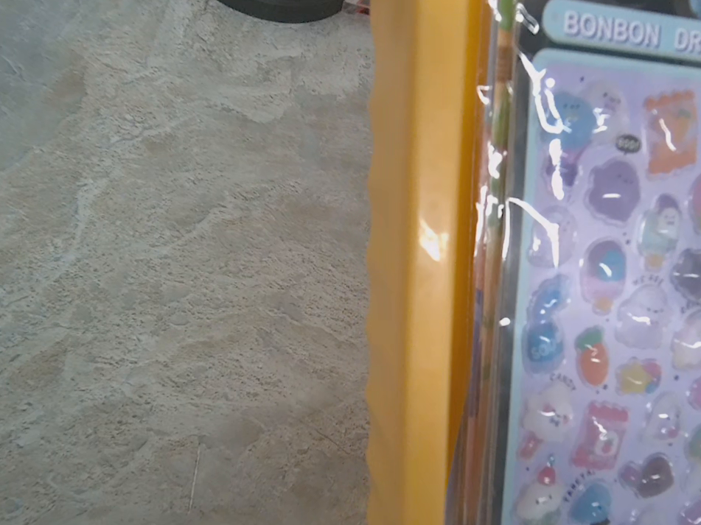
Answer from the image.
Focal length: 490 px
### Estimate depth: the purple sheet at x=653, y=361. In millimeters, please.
130

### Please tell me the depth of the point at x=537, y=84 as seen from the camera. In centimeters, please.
11.0

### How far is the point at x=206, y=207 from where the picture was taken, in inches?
9.4

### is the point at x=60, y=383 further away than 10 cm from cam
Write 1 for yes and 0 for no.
1

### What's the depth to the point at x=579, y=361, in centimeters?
12.7

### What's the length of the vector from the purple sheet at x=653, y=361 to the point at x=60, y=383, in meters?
0.203

